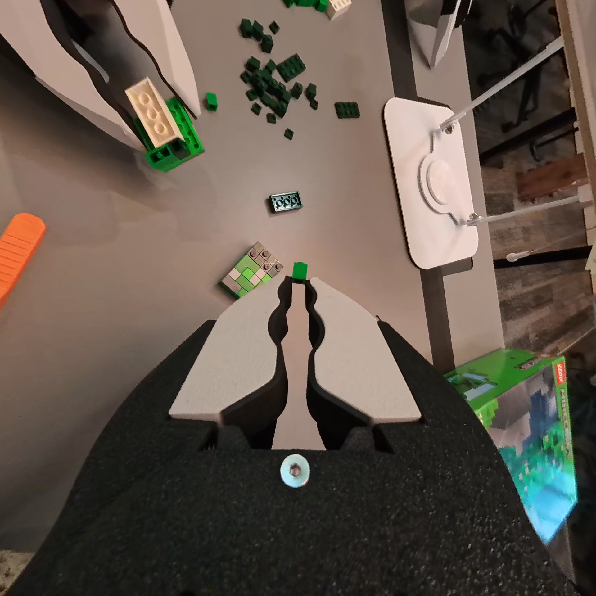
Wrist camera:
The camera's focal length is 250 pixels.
From the lens, the point at <349, 329> is about 9 cm away.
From the lens, the point at <11, 281> is about 15 cm away.
From the lens, the point at <74, 148> is about 18 cm away.
From the lens, the point at <569, 383> is about 213 cm away.
From the lens, the point at <589, 580> is about 201 cm away.
From the lens, the point at <212, 79> is about 22 cm away.
